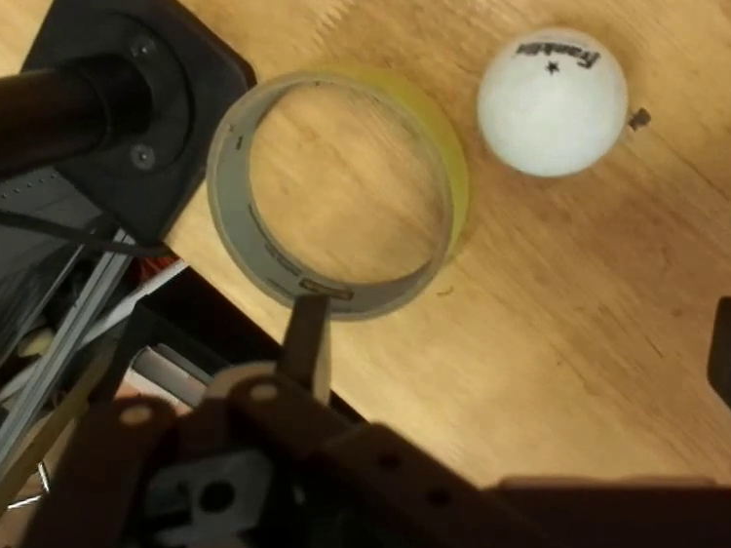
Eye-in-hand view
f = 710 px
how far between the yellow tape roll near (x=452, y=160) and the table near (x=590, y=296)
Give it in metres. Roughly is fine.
0.07 metres
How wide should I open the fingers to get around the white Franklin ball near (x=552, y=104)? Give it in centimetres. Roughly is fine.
4 centimetres
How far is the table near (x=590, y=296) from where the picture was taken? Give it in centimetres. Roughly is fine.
23 centimetres
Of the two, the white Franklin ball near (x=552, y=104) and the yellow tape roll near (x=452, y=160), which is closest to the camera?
the white Franklin ball
